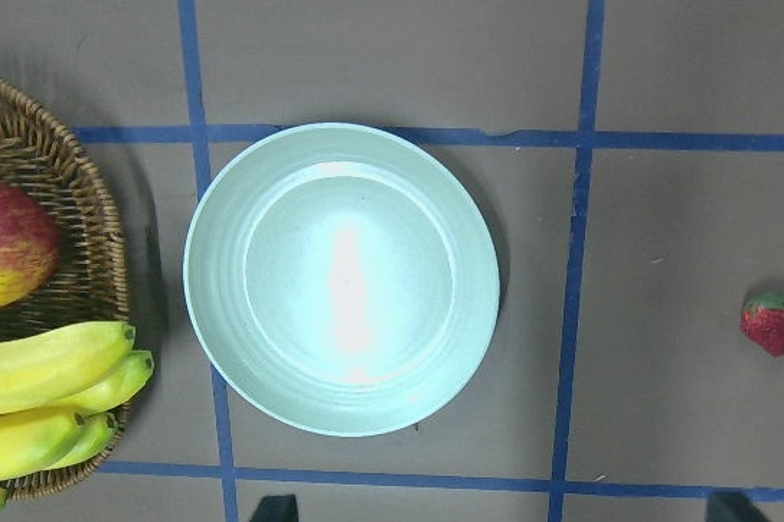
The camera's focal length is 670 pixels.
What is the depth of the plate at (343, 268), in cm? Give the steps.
Physical size ≈ 19.6 cm
Opposite edges: (183, 279), (497, 279)
Size in the image = 497 − 183 = 314 px
Distance = focal length × physical size / size in the image = 670 × 19.6 / 314 = 41.8 cm
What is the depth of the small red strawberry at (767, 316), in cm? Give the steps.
Physical size ≈ 3.3 cm
Opposite edges: (759, 343), (776, 293)
Size in the image = √((776 − 759)² + (343 − 293)²) = 53 px
Distance = focal length × physical size / size in the image = 670 × 3.3 / 53 = 41.7 cm
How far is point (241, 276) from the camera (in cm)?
43.6
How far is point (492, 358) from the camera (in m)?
0.46
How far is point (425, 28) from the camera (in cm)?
39.5
